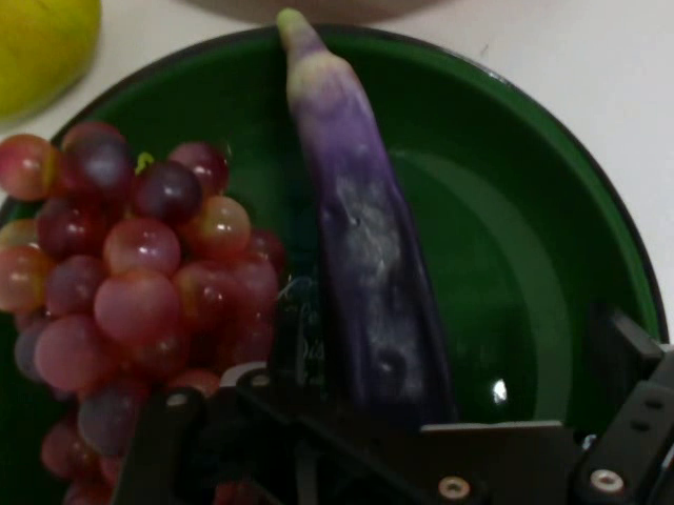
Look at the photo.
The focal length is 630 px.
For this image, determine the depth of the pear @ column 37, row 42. 21.4 cm
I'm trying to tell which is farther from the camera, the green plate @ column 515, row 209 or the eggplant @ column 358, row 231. the green plate
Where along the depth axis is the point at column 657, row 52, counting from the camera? 25.6 cm
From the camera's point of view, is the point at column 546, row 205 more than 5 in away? yes
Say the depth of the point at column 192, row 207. 18.6 cm
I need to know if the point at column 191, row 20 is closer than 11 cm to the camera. no
